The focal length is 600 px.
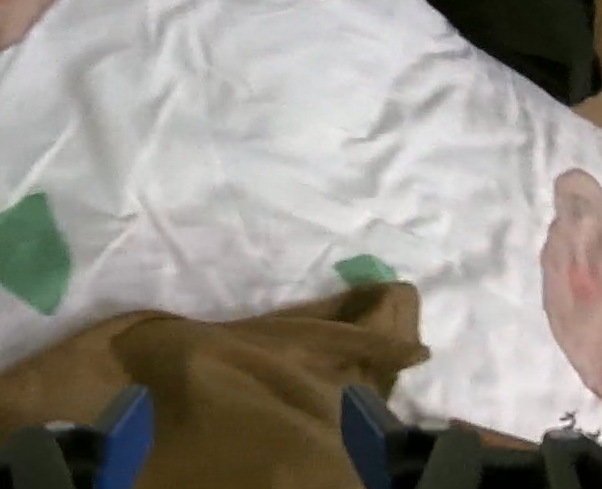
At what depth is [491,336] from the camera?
39.7 cm

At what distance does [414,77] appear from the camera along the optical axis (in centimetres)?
47.2

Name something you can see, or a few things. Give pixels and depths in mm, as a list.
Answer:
- white bear-print bedsheet (250,108): 387 mm
- brown T-shirt (250,374): 280 mm

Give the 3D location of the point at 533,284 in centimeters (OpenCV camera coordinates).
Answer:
(17.6, 2.9, 42.9)

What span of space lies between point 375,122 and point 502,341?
18.1cm

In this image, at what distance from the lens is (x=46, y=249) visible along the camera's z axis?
305 mm

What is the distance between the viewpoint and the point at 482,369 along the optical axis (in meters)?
0.38

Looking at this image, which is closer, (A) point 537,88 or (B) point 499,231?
(B) point 499,231

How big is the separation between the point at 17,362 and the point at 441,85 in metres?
0.39

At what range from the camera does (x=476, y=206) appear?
0.44 meters

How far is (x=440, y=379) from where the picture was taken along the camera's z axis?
36.8cm

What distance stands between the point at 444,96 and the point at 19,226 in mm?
345

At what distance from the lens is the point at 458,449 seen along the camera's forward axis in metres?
0.09

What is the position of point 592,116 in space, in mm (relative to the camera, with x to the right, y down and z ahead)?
(331, -144, 607)

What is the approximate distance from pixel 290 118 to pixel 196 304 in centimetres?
14.5

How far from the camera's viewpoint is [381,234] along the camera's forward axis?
0.40 m

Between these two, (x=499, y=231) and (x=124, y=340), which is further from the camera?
(x=499, y=231)

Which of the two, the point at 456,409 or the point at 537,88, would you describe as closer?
the point at 456,409
